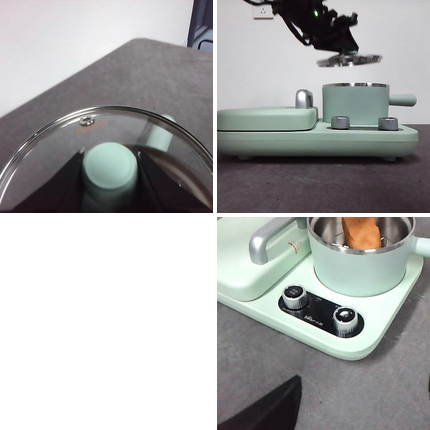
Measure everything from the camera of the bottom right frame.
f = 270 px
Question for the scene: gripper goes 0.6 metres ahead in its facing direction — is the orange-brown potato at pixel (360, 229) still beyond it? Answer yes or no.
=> No.
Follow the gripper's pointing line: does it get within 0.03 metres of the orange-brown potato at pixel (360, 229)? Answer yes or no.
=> No.
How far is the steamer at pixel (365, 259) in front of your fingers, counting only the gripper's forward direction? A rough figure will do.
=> Approx. 10 inches.
